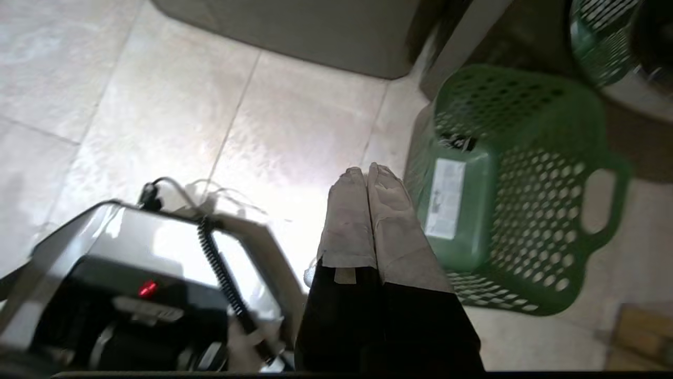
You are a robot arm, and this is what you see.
the floor at pixel column 294, row 132 depth:
887 mm
Distance (the laundry basket at pixel column 515, row 179, the floor at pixel column 294, row 132):
545 mm
farther-by the laundry basket at pixel column 515, row 179 vs the surface at column 458, row 57:
105 mm
viewer distance to the surface at column 320, row 23:
704 mm
true distance the surface at column 139, row 261 to the surface at column 240, row 128:
427 mm
the surface at column 522, row 214 or the surface at column 139, row 261 nearer camera:
the surface at column 139, row 261
